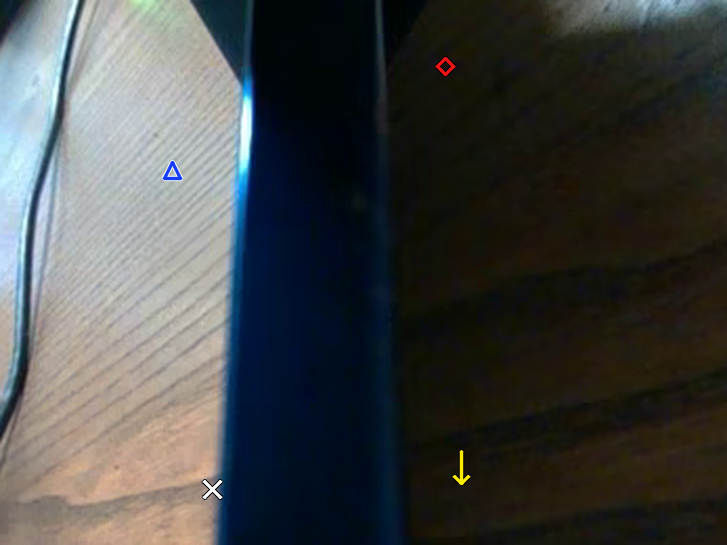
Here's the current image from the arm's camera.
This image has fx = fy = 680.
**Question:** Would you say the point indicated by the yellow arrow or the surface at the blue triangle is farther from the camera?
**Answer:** The surface at the blue triangle.

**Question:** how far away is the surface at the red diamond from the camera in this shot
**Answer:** 111 mm.

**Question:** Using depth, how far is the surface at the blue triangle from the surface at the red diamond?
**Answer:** 91 mm.

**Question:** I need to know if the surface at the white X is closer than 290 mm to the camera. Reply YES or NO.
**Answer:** YES.

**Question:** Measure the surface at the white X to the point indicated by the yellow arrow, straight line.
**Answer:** 54 mm.

